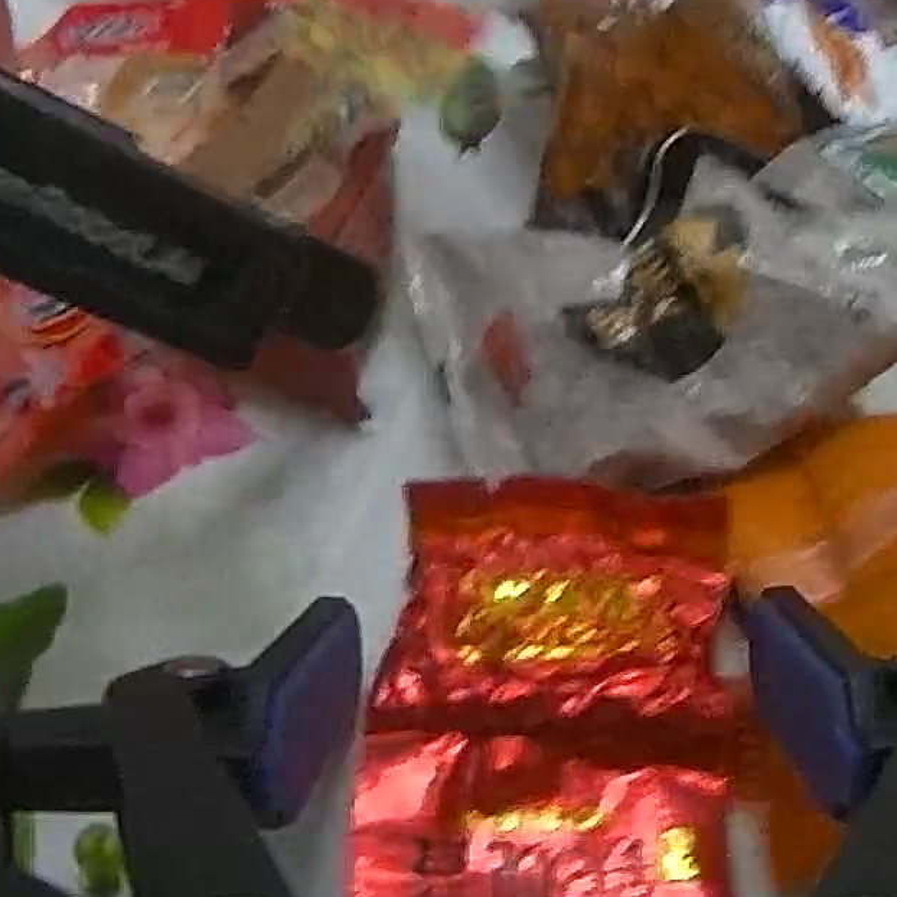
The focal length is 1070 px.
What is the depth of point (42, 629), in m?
0.173
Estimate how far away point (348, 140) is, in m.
0.215
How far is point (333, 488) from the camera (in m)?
0.201
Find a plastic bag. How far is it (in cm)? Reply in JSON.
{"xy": [655, 361], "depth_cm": 19.2}
